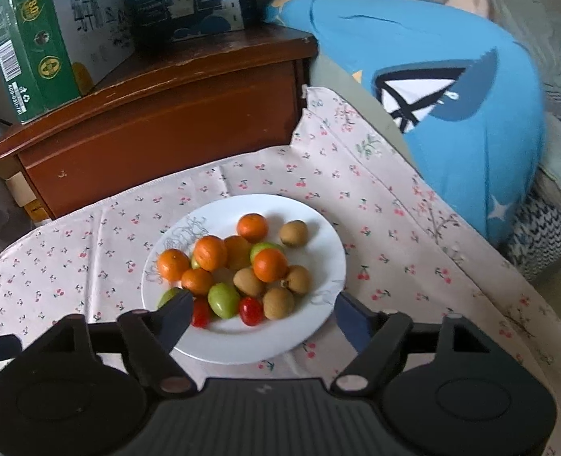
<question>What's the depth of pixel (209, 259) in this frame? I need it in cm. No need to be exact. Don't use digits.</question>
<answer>twenty-seven centimetres</answer>
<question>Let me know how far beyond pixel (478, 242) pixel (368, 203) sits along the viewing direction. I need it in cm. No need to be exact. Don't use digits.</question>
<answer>thirteen centimetres</answer>
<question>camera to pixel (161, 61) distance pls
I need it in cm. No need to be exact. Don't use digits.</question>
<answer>thirty-five centimetres</answer>
